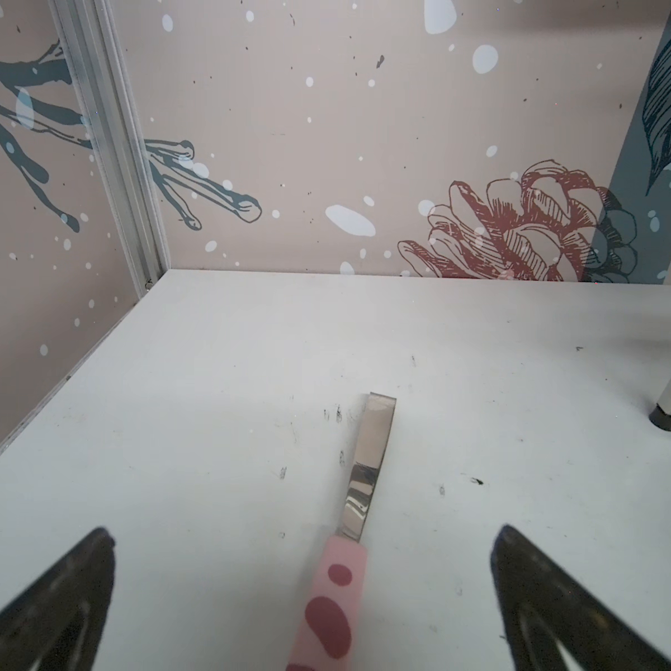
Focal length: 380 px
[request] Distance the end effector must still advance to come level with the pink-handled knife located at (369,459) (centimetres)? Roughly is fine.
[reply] Roughly 11 centimetres ahead of the tips.
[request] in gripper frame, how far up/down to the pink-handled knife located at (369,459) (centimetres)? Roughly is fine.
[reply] It's 9 centimetres down in the gripper's frame.
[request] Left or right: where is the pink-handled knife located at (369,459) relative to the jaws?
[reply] Right!
